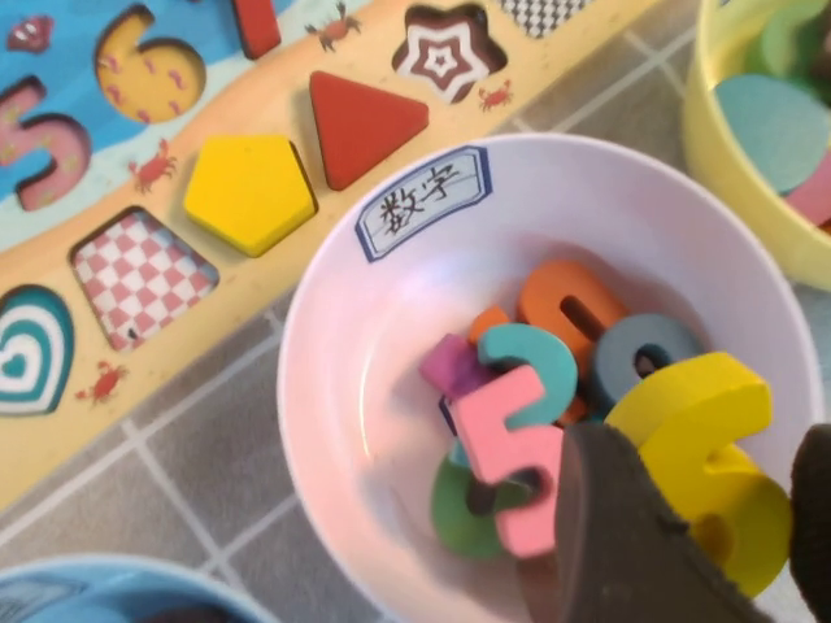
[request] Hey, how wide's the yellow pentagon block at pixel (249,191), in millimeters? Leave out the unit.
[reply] 35
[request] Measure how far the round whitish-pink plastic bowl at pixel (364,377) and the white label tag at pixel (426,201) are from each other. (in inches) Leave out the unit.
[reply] 2
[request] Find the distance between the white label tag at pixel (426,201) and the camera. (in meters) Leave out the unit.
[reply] 0.20
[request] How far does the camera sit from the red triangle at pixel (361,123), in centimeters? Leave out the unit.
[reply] 24
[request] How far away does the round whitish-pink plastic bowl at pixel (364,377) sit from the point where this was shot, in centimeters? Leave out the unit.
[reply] 22
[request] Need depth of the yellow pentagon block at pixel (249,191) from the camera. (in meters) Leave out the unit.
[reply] 0.23
